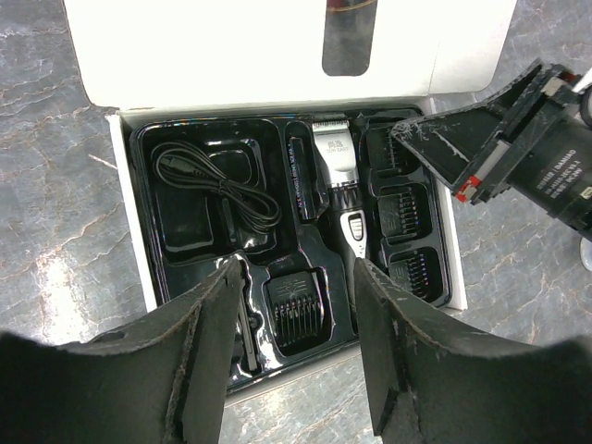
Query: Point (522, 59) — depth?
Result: 48.5cm.
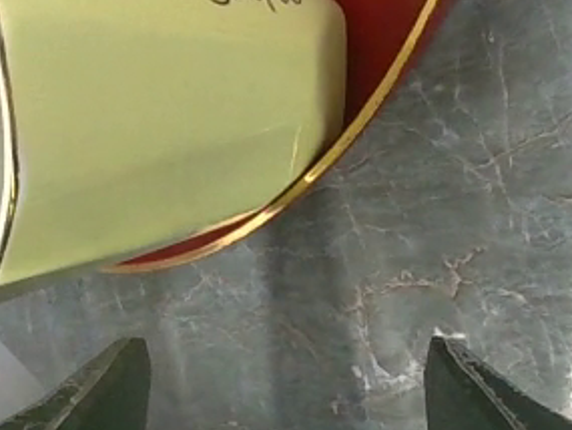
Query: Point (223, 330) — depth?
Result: 26.2cm.
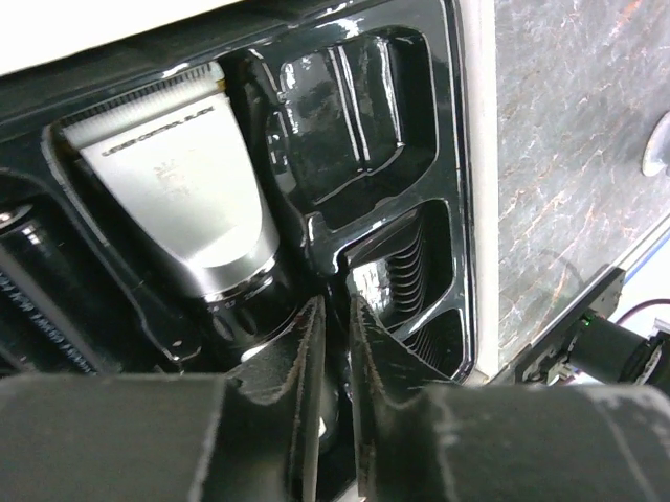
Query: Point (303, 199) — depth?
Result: 13.0cm.
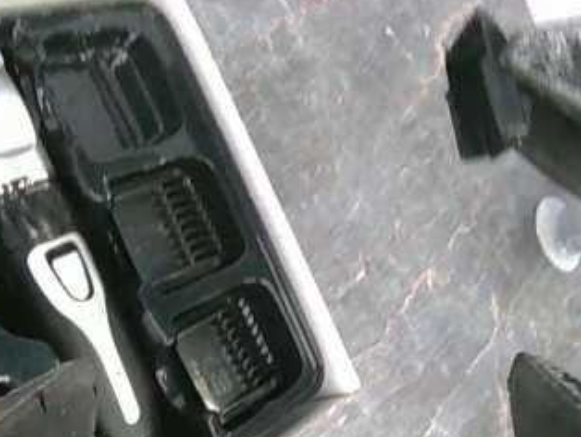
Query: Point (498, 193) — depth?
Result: 57.4cm.
